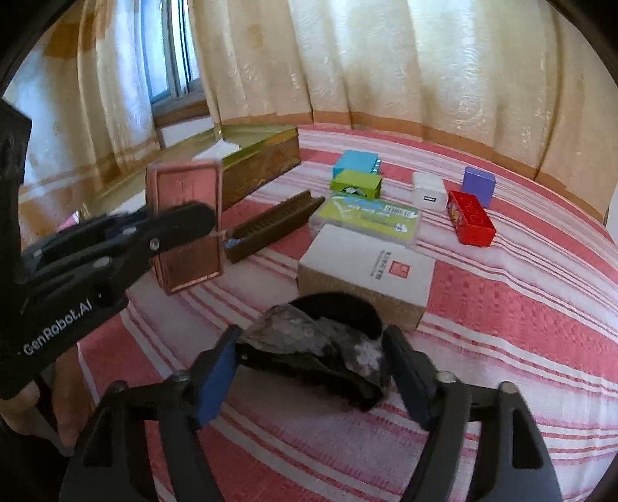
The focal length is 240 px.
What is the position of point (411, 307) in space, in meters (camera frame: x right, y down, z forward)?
(0.052, 0.022, 0.115)

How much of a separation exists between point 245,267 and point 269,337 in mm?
86

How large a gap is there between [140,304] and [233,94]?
59.8cm

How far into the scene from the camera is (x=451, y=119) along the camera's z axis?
33.6cm

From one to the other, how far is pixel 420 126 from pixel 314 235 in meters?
0.388

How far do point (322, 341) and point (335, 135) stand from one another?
1.423 ft

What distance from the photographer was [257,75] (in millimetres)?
428

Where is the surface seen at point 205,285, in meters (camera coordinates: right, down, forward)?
(-0.079, 0.014, 0.163)

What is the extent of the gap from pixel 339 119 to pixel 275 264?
42.6cm

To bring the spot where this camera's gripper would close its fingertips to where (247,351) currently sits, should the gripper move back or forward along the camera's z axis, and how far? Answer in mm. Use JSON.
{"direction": "back", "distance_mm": 29}

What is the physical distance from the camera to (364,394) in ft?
0.288

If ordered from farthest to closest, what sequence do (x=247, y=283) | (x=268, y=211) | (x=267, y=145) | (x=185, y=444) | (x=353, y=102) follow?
(x=353, y=102)
(x=267, y=145)
(x=268, y=211)
(x=247, y=283)
(x=185, y=444)

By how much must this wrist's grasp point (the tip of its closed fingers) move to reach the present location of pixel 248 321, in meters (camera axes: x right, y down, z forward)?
(-0.040, -0.002, 0.011)

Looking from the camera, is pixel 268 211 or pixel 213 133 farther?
pixel 213 133

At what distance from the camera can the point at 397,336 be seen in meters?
0.096

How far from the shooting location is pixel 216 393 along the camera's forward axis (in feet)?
0.247

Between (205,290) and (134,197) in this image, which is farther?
(134,197)

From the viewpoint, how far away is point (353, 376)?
8.9 cm

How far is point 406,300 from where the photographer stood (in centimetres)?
11.5

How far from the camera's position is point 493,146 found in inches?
12.59

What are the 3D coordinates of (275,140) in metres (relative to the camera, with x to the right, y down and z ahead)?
(-0.043, -0.148, 0.250)

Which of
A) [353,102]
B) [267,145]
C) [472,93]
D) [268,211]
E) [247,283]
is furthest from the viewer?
[353,102]

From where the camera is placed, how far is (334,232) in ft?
0.504

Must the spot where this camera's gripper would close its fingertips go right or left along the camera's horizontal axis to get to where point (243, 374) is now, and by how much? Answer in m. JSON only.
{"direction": "left", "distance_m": 0.039}

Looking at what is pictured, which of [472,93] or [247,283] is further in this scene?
[472,93]

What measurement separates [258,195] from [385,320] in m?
0.194

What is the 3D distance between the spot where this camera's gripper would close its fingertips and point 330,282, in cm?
2.9
